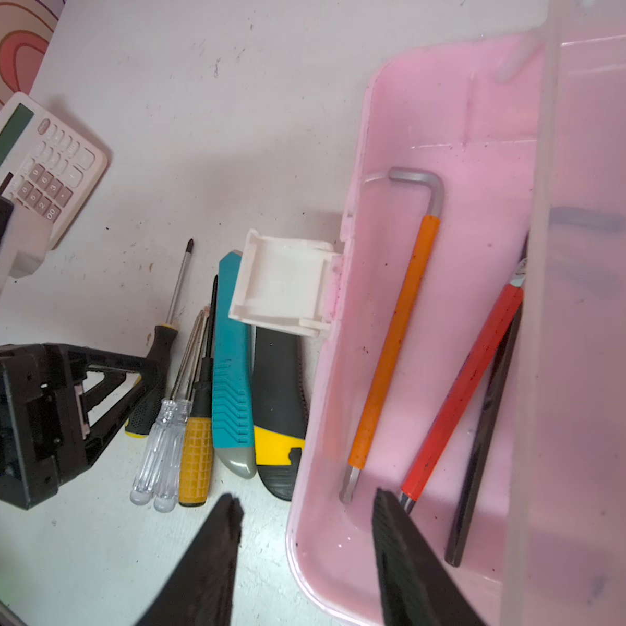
**To keep clear of the yellow-handled screwdriver at (196,450), which way should the gripper head, left or right, from the camera's view?**
right

**If a detector's box slid from the orange sleeve at (396,335) onto the yellow-handled screwdriver at (196,450) by mistake, did it slide right or left?**
left

